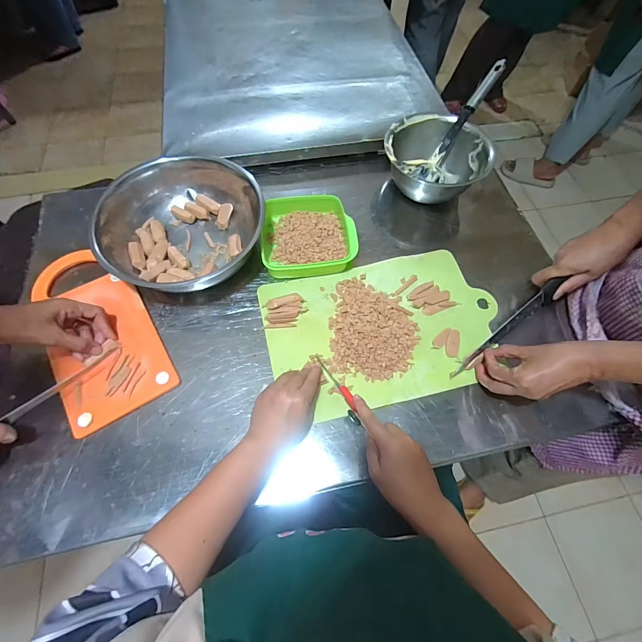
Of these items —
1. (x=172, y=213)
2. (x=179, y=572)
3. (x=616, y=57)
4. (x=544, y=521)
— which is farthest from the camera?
(x=616, y=57)

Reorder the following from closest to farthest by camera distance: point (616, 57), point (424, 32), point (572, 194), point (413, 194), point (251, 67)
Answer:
point (413, 194) < point (251, 67) < point (616, 57) < point (424, 32) < point (572, 194)

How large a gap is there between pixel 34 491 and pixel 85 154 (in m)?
1.90

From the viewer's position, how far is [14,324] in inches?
15.24

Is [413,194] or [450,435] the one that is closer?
[450,435]

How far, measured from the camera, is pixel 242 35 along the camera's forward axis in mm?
794

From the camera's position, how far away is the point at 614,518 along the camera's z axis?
1.03 metres

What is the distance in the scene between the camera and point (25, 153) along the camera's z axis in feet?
5.40

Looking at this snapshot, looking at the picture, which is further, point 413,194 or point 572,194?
point 572,194

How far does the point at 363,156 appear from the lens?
660mm

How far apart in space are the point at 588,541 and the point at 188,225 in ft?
4.71

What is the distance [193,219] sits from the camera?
0.58m

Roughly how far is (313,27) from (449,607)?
1129mm

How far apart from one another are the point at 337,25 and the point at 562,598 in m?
1.70

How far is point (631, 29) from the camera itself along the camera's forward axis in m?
1.11

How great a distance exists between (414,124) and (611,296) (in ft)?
1.43

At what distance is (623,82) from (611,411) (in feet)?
4.97

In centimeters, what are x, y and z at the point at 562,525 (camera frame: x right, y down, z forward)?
(76.0, 64.5, 100.7)

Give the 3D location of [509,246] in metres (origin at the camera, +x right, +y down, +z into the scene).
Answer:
(0.336, -0.132, 0.570)

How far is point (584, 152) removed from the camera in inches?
62.90

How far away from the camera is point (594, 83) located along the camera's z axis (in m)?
1.27

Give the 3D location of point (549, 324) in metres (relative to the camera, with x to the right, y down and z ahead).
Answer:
(0.408, 0.006, 0.573)
